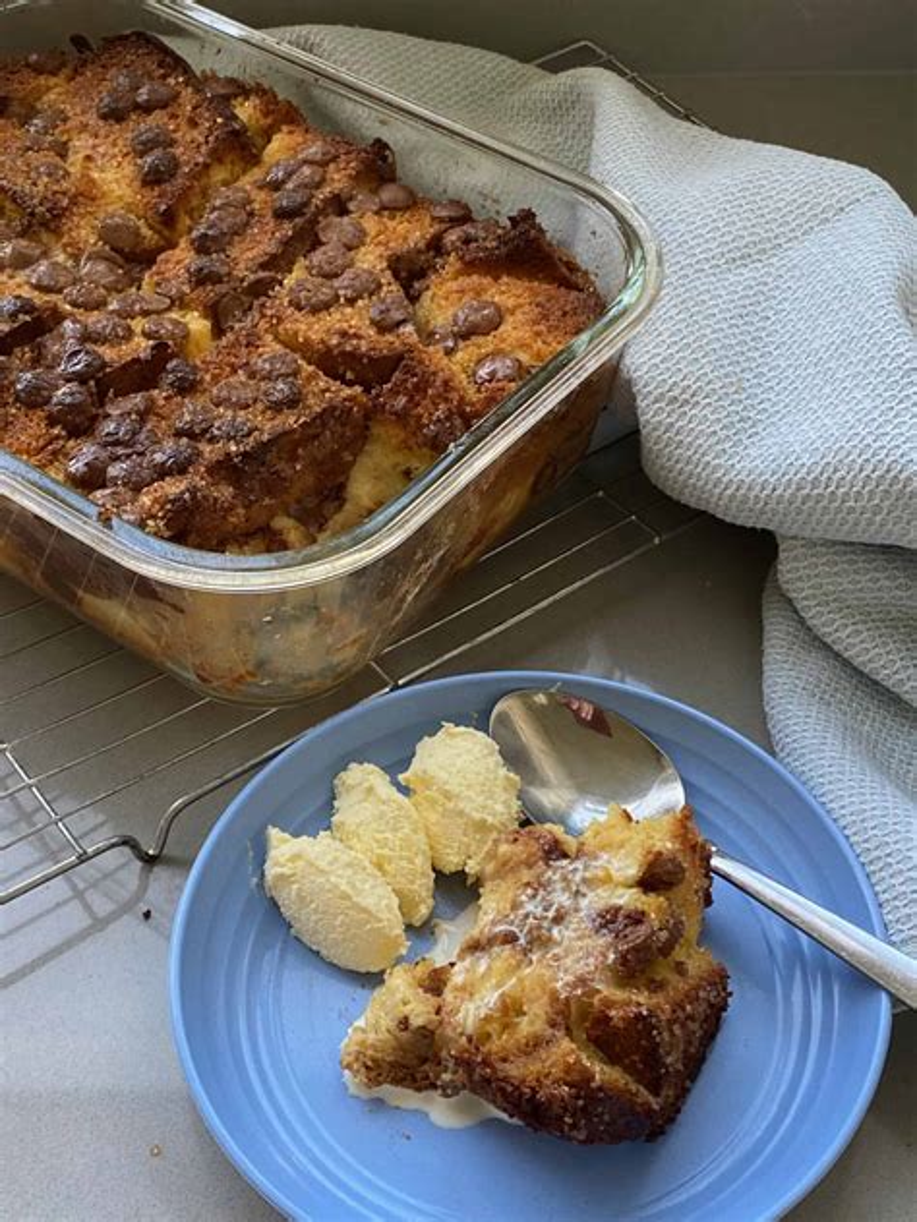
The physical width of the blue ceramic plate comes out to 8 in.
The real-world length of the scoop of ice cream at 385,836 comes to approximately 2 in.
